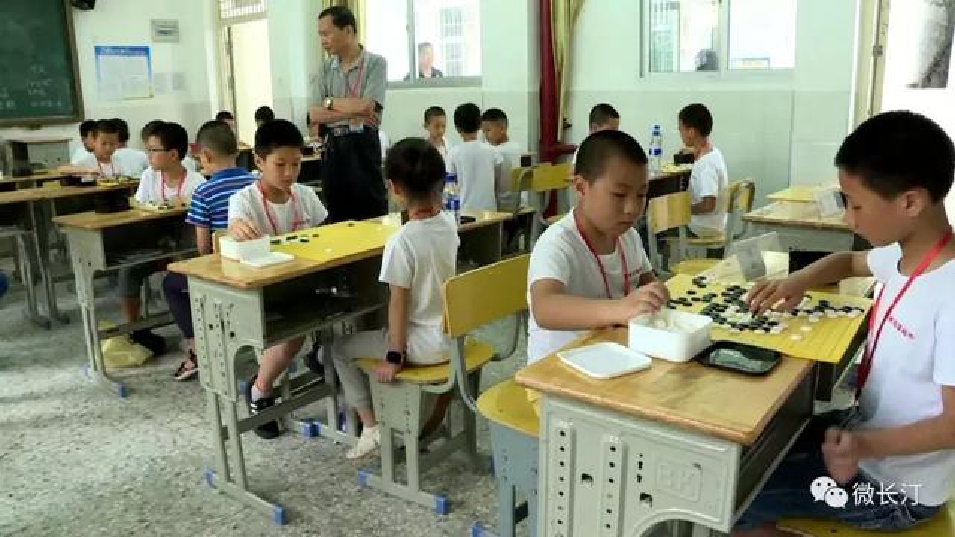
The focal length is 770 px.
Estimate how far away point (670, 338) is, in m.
1.436
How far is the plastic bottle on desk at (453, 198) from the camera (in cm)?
360.4
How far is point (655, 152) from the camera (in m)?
5.799
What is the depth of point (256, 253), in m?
2.436
